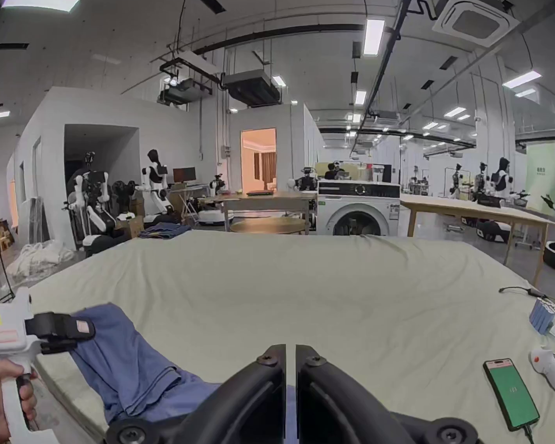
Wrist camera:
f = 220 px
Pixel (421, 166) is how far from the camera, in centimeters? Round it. About 674 cm.
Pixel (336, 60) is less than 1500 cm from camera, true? Yes.
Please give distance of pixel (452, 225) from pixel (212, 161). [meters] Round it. About 6.35 m.
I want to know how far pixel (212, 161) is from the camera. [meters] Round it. About 6.15 m.
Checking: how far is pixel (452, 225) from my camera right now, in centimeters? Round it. About 385 cm.
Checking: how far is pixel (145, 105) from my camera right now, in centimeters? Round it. About 436 cm.
